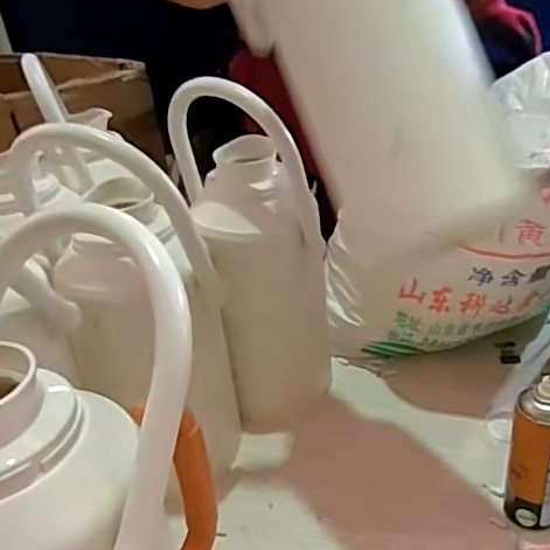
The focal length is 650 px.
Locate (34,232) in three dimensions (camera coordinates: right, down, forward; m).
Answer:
(-0.145, -0.024, 0.442)

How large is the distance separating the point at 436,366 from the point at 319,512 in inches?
13.81

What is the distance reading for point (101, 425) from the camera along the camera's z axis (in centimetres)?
40.1

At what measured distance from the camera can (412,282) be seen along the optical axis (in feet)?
2.798

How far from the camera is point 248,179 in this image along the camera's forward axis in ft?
2.553

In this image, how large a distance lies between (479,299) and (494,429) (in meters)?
0.174

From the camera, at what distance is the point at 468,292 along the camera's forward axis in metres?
0.829

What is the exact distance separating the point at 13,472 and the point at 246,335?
0.475 metres

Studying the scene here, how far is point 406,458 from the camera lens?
2.660ft

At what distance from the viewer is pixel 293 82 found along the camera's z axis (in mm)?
566

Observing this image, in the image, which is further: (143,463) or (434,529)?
(434,529)

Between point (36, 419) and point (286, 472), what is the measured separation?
493 millimetres

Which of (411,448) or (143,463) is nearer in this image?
(143,463)

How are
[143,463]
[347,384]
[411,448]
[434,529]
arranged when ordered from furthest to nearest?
[347,384] > [411,448] > [434,529] > [143,463]

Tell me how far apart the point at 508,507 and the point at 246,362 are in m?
0.364

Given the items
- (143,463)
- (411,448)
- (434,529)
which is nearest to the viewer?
(143,463)

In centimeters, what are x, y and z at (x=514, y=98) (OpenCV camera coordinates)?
(36.4, -26.4, 95.5)

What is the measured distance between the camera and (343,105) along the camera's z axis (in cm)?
54.0

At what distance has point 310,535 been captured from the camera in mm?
725

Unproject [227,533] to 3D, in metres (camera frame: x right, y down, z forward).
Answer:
(-0.050, 0.293, 0.736)

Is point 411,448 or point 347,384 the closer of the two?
point 411,448

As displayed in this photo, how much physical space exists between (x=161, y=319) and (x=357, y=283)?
57.6cm

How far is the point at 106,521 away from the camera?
0.369m
